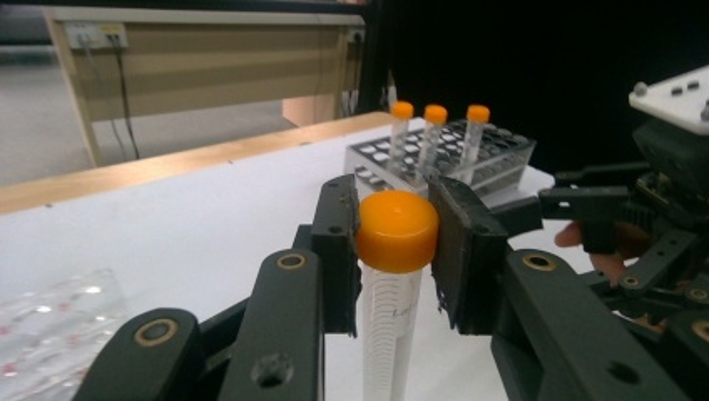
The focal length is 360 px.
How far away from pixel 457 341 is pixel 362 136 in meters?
0.40

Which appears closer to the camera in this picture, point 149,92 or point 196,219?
point 196,219

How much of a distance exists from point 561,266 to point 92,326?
0.720 ft

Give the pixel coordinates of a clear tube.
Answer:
[387, 326]

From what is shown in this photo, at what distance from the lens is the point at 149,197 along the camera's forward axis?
1.328ft

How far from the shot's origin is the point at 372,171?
379mm

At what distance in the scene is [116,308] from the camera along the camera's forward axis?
0.657ft

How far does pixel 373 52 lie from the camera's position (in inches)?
60.53

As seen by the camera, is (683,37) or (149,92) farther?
(149,92)

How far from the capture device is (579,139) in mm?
998

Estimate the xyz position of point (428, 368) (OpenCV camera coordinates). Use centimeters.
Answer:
(5.5, 12.4, 26.6)

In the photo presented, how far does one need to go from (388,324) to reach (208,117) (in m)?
2.49

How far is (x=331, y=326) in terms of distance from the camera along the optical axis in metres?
0.08

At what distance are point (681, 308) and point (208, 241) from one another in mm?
348

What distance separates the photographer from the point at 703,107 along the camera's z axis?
0.572 ft

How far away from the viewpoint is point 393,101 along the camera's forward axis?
1693mm

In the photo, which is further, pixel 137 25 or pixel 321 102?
pixel 321 102

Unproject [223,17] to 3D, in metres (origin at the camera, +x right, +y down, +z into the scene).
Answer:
(-0.520, -0.728, 1.436)
